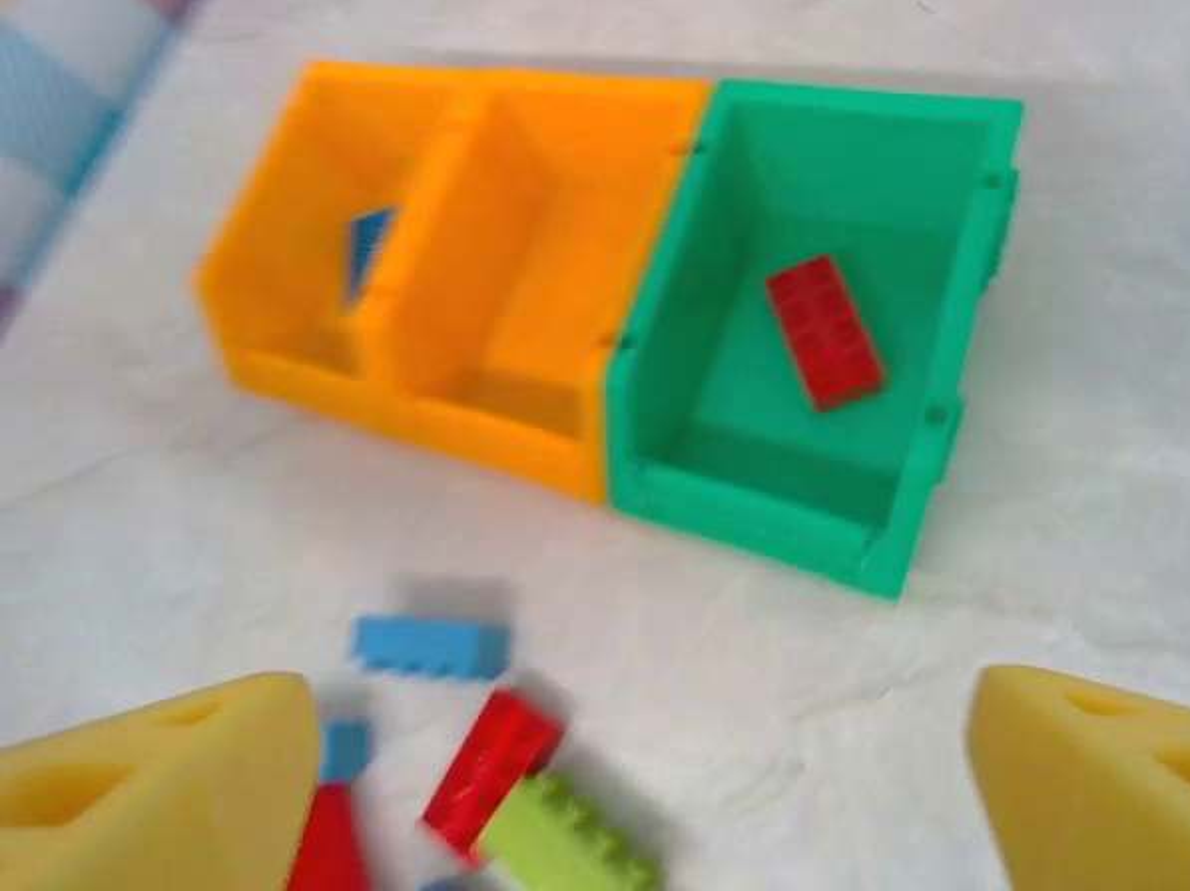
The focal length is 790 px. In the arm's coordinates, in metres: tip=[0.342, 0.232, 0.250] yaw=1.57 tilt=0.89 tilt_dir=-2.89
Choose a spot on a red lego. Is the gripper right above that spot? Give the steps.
Red lego: at (824, 331)
Where the gripper would land: (827, 731)
Gap right in the picture ≈ 0.018 m
Gap up in the picture ≈ 0.158 m
Picture right, in the arm's axes = (cos(yaw), sin(yaw)) = (cos(1.57), sin(1.57)) = (0.001, 1.000)
Picture up, in the arm's axes = (-sin(yaw), cos(yaw)) = (-1.000, 0.001)
Move = gap right × picture right + gap up × picture up = 0.018 × (0.001, 1.000) + 0.158 × (-1.000, 0.001) = (-0.158, 0.018) m
New position = tip + move = (0.342, 0.232) + (-0.158, 0.018) = (0.184, 0.250) m
Distance to move = √((-0.158)² + 0.018²) = 0.159 m
Lined up (within 0.02 m)? 0.159 ≥ 0.02, so no
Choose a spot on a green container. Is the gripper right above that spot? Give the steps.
Green container: at (760, 511)
Where the gripper would land: (827, 731)
Gap right in the picture ≈ -0.013 m
Gap up in the picture ≈ 0.078 m
Picture right, in the arm's axes = (cos(yaw), sin(yaw)) = (cos(1.57), sin(1.57)) = (0.001, 1.000)
Picture up, in the arm's axes = (-sin(yaw), cos(yaw)) = (-1.000, 0.001)
Move = gap right × picture right + gap up × picture up = -0.013 × (0.001, 1.000) + 0.078 × (-1.000, 0.001) = (-0.078, -0.013) m
New position = tip + move = (0.342, 0.232) + (-0.078, -0.013) = (0.264, 0.219) m
Distance to move = √((-0.078)² + (-0.013)²) = 0.079 m
Lined up (within 0.02 m)? 0.079 ≥ 0.02, so no
